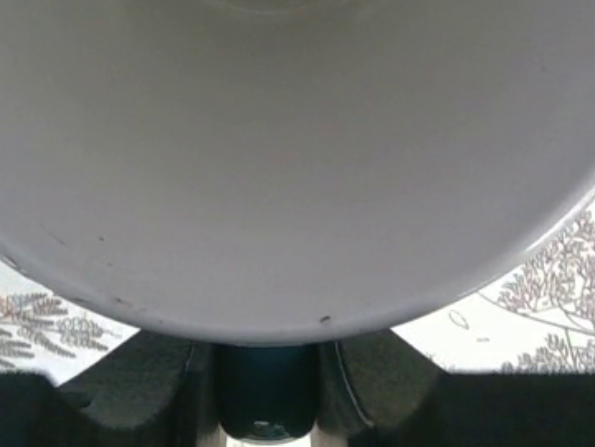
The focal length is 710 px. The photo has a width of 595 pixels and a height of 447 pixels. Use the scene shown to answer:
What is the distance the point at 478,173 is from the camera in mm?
83

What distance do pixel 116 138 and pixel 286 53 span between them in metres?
0.04

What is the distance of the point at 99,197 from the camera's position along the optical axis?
0.273ft

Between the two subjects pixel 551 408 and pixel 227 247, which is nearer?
pixel 551 408

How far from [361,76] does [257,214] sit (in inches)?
1.33

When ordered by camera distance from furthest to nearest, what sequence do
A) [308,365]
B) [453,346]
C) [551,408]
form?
[453,346] → [308,365] → [551,408]

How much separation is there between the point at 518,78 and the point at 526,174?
14 millimetres

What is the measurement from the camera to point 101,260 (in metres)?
0.08

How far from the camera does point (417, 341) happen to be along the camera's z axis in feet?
0.73

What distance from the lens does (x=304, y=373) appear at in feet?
0.36

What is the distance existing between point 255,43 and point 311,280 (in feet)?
0.20

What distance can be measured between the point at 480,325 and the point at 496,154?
14.8cm

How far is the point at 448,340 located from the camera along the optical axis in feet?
0.73

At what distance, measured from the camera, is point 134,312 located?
0.08m

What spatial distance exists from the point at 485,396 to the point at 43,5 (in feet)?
0.27

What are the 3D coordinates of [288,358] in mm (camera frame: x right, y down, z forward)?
(-1, 20, 109)

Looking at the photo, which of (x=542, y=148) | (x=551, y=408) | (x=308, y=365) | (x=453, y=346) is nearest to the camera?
(x=551, y=408)

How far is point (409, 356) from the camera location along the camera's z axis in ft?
0.30

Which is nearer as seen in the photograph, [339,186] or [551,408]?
[551,408]

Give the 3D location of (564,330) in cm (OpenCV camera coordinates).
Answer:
(8.3, 3.3, 22.5)

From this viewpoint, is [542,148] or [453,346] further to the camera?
[453,346]

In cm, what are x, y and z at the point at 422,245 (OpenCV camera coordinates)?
(1.4, 0.2, 8.0)

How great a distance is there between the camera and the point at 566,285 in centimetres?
21.8
